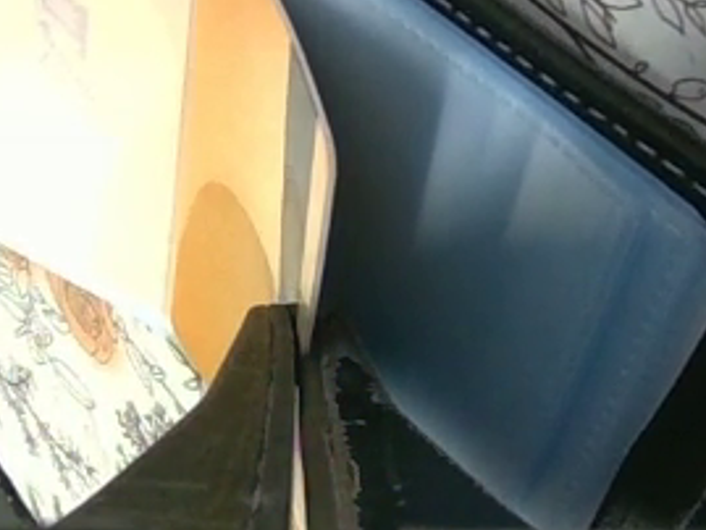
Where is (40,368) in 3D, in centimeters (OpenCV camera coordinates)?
(-7.7, 2.5, 28.0)

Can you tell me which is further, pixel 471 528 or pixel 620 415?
pixel 620 415

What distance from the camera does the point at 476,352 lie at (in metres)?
0.128

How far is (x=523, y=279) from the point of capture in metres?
0.119

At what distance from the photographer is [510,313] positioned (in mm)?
122

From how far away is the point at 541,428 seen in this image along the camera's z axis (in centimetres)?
12.4

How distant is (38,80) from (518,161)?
0.302ft

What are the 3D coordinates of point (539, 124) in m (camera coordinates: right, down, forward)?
(0.018, -0.014, 0.111)

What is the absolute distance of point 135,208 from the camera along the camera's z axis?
0.585ft

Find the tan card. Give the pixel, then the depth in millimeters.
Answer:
[242,179], 149 millimeters

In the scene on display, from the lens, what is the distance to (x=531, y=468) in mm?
127

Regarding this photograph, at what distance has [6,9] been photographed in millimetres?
171

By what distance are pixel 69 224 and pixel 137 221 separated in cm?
1.6

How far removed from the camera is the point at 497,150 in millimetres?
116

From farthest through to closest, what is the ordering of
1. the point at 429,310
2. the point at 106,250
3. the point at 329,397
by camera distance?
the point at 106,250 → the point at 429,310 → the point at 329,397

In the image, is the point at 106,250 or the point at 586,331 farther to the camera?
the point at 106,250

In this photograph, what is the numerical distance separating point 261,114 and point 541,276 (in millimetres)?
43

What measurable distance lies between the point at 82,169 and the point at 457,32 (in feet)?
0.274
